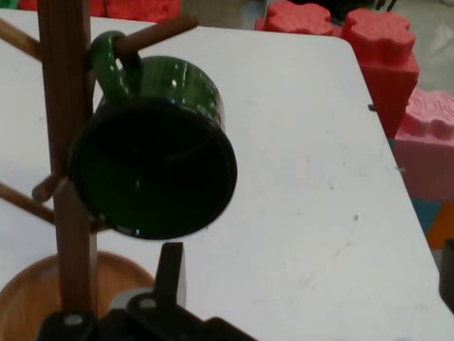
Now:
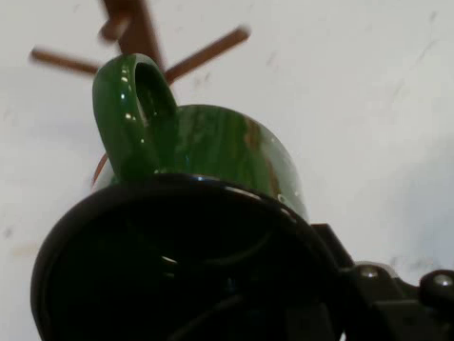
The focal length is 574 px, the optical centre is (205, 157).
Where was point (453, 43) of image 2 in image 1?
[366, 249]
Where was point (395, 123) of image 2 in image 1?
[298, 313]
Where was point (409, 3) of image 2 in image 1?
[337, 201]
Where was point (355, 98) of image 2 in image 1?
[268, 278]
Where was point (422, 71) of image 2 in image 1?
[333, 269]
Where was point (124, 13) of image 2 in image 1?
[64, 171]
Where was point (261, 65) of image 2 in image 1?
hidden
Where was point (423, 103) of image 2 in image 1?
[327, 300]
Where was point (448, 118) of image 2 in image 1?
[346, 321]
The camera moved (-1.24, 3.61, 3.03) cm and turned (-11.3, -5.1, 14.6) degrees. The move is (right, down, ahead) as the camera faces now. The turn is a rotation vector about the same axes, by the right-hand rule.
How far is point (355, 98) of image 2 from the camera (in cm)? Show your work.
In image 1: (268, 278)
Lens distortion: small
With the camera's turn undone = (268, 278) rotated by (11.3, 5.1, -14.6) degrees = (333, 139)
Shift in y = 139 - 98 = 41 px
Pixels from centre = 139 - 157 = -18 px
Depth = (focal length * move down - pixels from centre * move ahead) / shift = (574 * 3.61 - (-18) * 3.03) / 41 = (2072.14 - (-54.54)) / 41 = 2126.68 / 41 = 51.9 cm
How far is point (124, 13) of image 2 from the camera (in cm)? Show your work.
In image 1: (64, 171)
Lens distortion: small
With the camera's turn undone = (64, 171) rotated by (11.3, 5.1, -14.6) degrees = (109, 87)
Shift in y = 87 - 13 = 74 px
Pixels from centre = 87 - 157 = -70 px
Depth = (focal length * move down - pixels from centre * move ahead) / shift = (574 * 3.61 - (-70) * 3.03) / 74 = (2072.14 - (-212.1)) / 74 = 2284.24 / 74 = 30.9 cm
